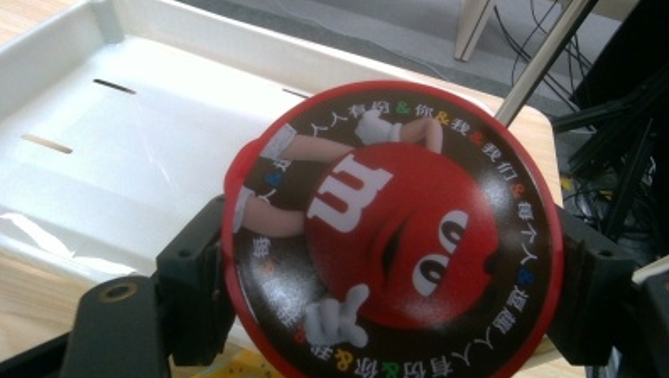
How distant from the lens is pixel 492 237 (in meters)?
0.071

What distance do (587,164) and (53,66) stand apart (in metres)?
1.273

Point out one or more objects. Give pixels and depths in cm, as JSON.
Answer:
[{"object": "round red tin", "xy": [391, 237], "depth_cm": 7.1}]

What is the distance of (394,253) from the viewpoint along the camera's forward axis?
2.78 inches

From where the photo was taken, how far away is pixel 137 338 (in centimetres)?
5.3

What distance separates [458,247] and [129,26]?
1.112 ft

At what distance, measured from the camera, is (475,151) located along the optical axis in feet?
0.249

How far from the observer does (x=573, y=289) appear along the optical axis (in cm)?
7.2

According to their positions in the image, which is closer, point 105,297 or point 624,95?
point 105,297

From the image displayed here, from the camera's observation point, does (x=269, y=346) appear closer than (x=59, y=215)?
Yes

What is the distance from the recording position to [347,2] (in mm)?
1608

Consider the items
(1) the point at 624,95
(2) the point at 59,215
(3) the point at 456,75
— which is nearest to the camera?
(2) the point at 59,215

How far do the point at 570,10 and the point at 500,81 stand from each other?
137.5 centimetres

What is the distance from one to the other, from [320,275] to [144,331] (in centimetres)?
3.0

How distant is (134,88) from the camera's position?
0.911 feet

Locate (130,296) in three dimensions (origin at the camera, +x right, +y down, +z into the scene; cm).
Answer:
(-3.4, 1.8, 6.3)

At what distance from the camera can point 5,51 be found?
23.5 cm

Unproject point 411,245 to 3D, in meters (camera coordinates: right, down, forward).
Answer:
(0.015, 0.011, 0.071)
